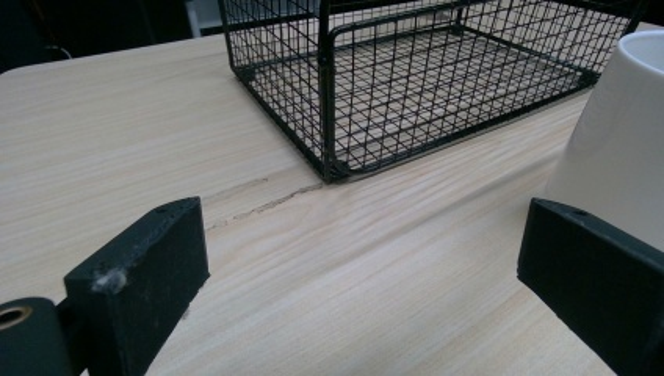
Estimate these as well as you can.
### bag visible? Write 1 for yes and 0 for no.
0

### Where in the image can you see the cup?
(622, 141)

